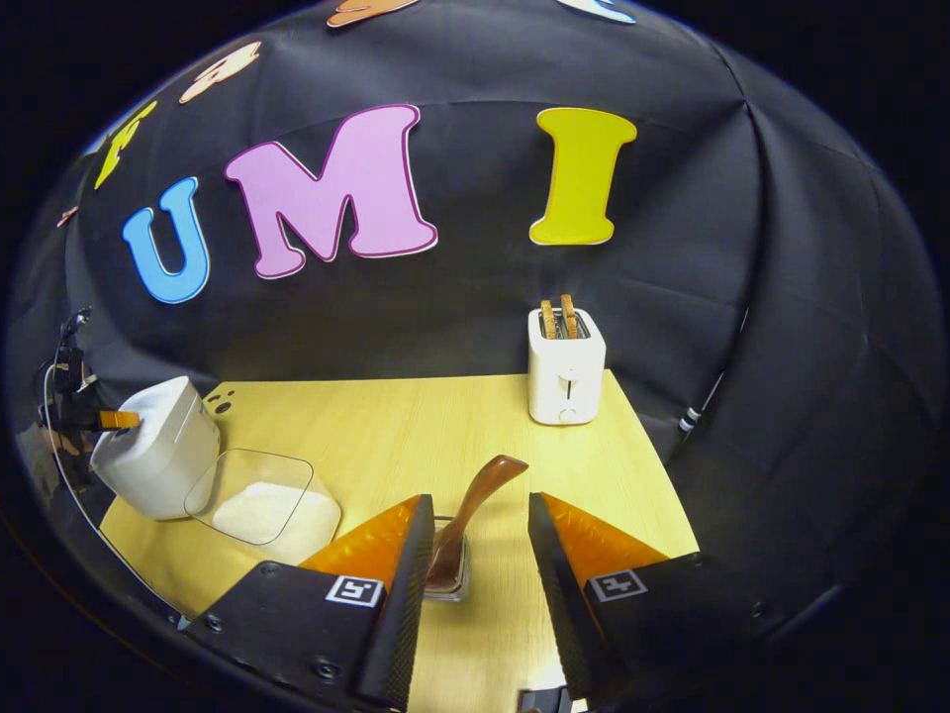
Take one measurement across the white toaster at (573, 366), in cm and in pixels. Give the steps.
Actual size ≈ 11.8 cm
Edges: (528, 366), (603, 366)
Size in the image = 603 − 528 = 75 px
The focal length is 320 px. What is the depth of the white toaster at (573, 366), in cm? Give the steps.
Distance from the camera = focal length × actual size ÷ size in the image = 320 × 11.8 ÷ 75 = 50.3 cm
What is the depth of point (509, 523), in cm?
36.1
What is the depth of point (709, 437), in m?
0.49
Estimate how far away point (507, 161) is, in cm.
38.4
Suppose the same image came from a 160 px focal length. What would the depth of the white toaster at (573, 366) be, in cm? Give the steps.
Distance from the camera = focal length × actual size ÷ size in the image = 160 × 11.8 ÷ 75 = 25.2 cm
